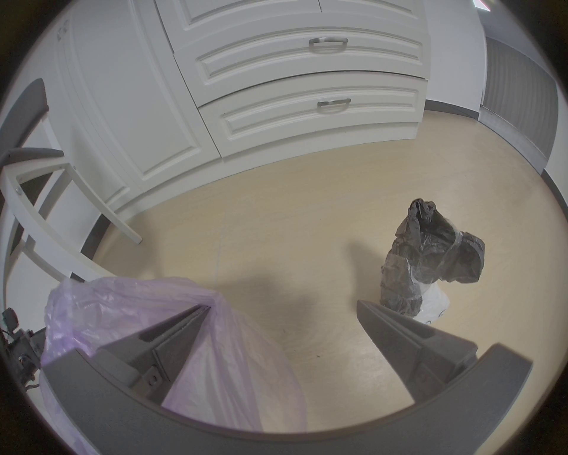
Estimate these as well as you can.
Estimate the distance between the camera and the spot at pixel (258, 188). Tell me briefly.
Answer: Looks like 459 mm.
What depth would a depth sensor at the camera report for the spot at pixel (218, 243)? Tell me briefly.
Answer: Estimated at 360 mm.
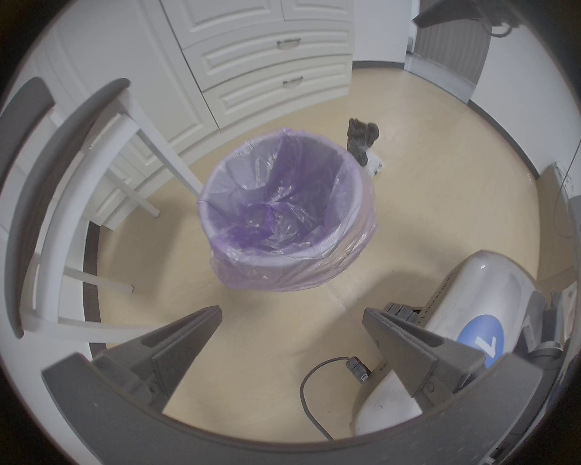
Estimate the distance between the camera and the spot at pixel (272, 226). Tell me briefly.
Answer: Looks like 277 mm.
What depth would a depth sensor at the camera report for the spot at pixel (351, 183)? Tell me briefly.
Answer: Estimated at 191 mm.
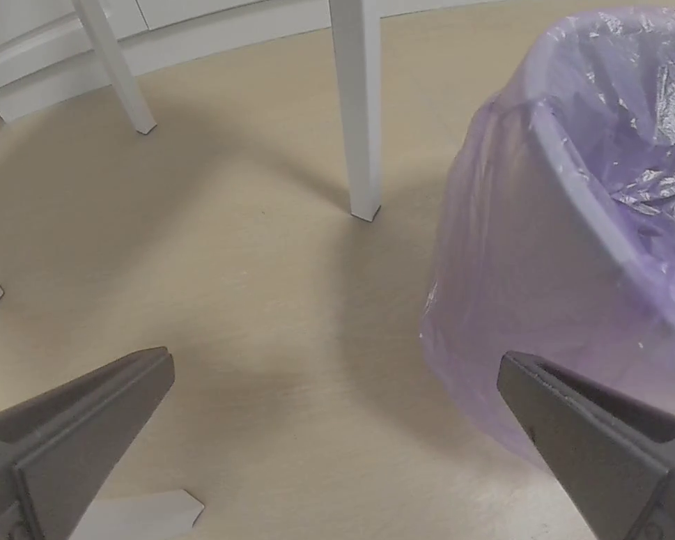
Estimate the distance between the camera and the spot at pixel (205, 268). Tell me briefly.
Answer: Looks like 373 mm.
What depth would a depth sensor at the camera report for the spot at pixel (425, 198)? Tell me briefly.
Answer: Estimated at 391 mm.
